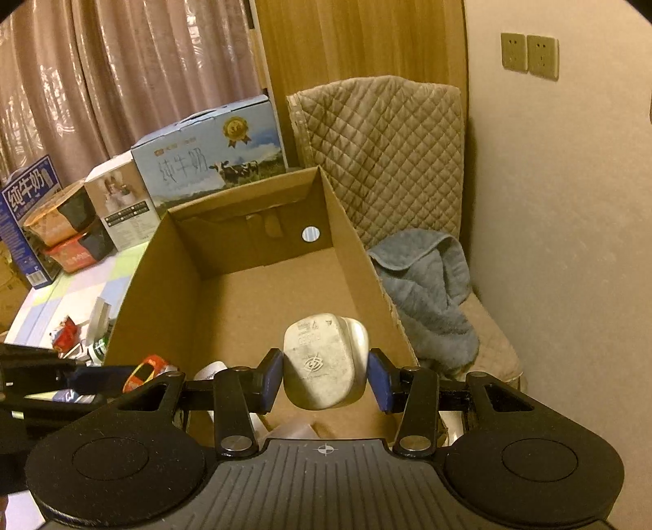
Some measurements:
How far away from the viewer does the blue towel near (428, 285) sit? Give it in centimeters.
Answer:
67.9 cm
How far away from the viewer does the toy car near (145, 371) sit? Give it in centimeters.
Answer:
16.3 cm
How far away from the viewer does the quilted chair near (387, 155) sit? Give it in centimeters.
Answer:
65.5 cm
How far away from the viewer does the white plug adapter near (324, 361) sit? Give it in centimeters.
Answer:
12.7 cm
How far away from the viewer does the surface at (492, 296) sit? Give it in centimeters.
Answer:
82.0 cm
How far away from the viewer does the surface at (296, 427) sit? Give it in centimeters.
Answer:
25.3 cm
